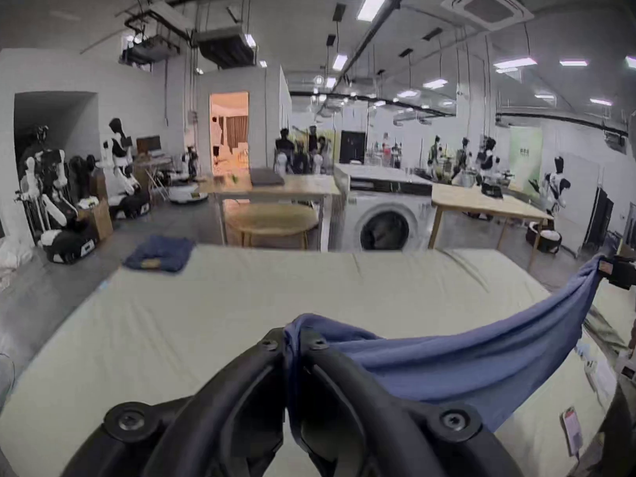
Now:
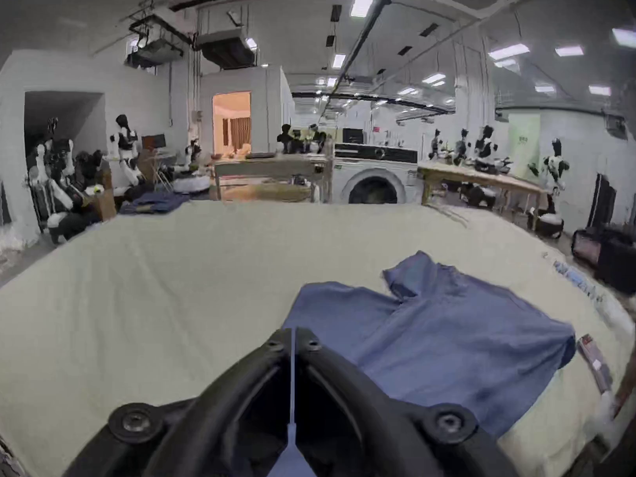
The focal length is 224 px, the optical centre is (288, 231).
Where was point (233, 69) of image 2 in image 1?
[231, 68]
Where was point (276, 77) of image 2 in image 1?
[275, 78]
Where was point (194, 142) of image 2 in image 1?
[191, 149]
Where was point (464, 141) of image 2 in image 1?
[464, 150]
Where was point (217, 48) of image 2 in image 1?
[215, 46]
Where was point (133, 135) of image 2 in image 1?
[127, 141]
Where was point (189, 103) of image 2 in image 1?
[185, 102]
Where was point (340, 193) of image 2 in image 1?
[353, 227]
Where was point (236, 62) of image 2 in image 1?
[234, 61]
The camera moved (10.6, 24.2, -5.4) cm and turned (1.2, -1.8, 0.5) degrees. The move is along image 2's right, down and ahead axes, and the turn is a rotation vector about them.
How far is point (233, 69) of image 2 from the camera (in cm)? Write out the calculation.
Same point in image 1: (231, 68)
Lens distortion: too large to triangulate
Estimated depth ≈ 511.7 cm
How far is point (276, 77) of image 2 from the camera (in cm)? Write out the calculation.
Same point in image 1: (275, 78)
Lens distortion: too large to triangulate
Estimated depth ≈ 518.2 cm
